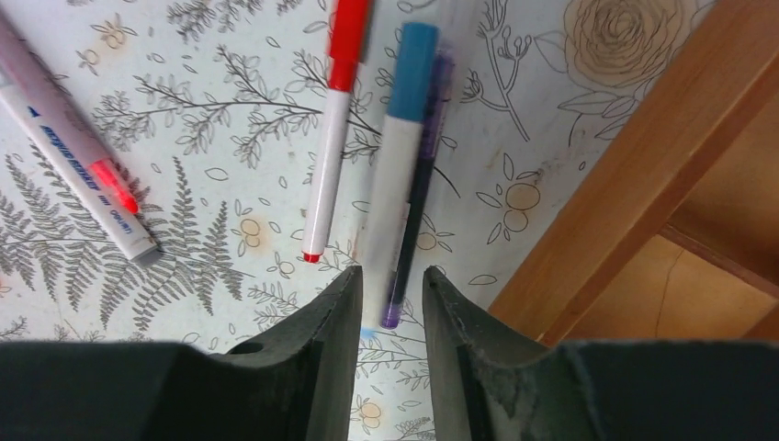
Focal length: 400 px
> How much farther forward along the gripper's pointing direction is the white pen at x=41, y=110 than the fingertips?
approx. 2.4in
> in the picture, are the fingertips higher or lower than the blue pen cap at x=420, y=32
lower
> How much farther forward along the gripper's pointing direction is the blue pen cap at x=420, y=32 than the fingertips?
approx. 2.0in
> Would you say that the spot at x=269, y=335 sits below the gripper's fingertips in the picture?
yes
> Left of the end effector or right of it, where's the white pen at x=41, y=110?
left
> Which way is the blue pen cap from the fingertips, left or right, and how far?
0.4in to the right
